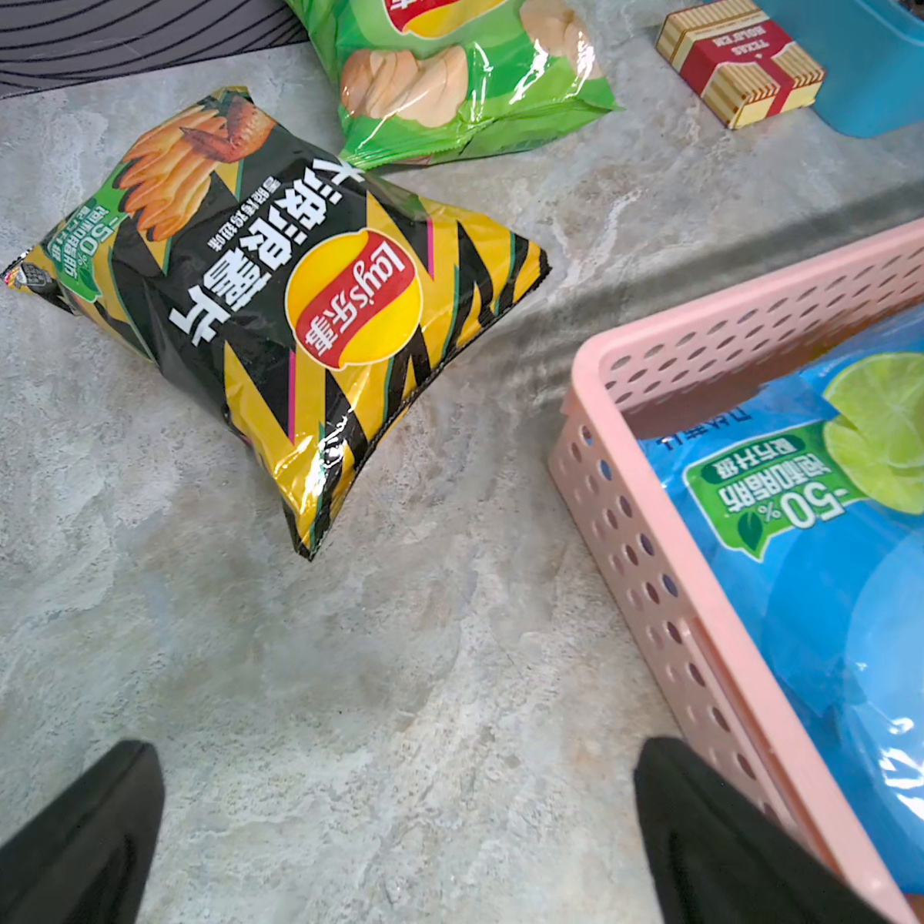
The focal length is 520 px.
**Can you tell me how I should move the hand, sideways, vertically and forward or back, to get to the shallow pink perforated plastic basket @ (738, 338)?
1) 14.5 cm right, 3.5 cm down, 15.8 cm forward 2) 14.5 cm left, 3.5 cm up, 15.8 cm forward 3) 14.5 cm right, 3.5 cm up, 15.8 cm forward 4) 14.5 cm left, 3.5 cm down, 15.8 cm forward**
3

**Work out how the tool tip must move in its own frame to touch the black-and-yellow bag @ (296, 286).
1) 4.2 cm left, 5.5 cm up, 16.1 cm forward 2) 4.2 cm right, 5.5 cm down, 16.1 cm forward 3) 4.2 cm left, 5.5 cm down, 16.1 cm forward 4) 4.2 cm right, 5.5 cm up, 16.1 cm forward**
1

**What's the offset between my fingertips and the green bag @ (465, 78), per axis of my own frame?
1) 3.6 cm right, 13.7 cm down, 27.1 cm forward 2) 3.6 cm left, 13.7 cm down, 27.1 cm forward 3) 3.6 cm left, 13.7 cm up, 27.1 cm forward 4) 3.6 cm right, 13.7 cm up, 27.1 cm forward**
4

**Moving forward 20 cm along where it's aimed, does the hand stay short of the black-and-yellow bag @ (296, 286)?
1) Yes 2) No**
2

